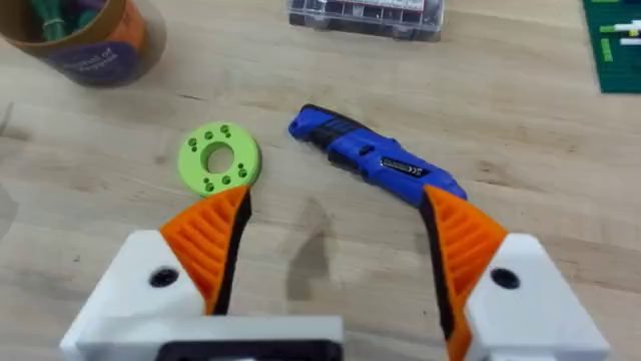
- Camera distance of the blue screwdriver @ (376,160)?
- Roughly 0.384 m from the viewpoint.
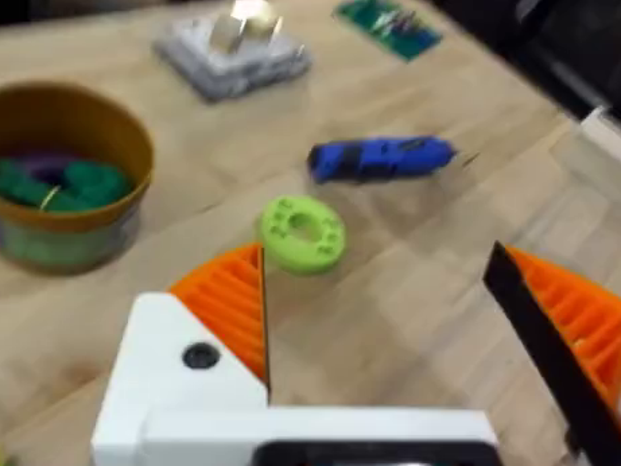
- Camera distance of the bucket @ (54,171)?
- Roughly 0.388 m from the viewpoint.
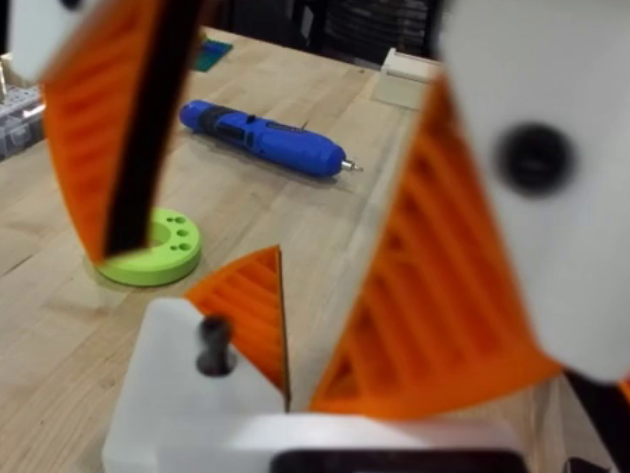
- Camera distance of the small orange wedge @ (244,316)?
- Roughly 0.180 m from the viewpoint.
